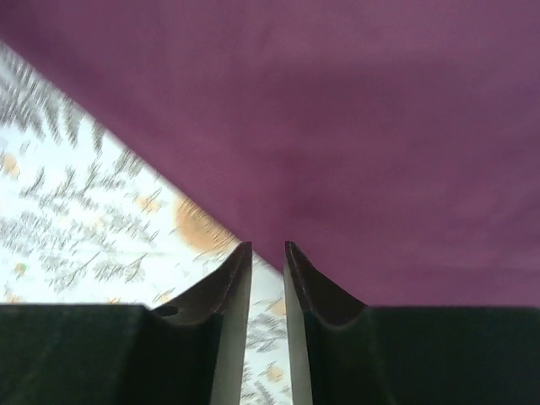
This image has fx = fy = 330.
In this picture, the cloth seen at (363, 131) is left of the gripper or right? right
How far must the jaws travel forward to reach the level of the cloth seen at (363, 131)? 0.06 meters
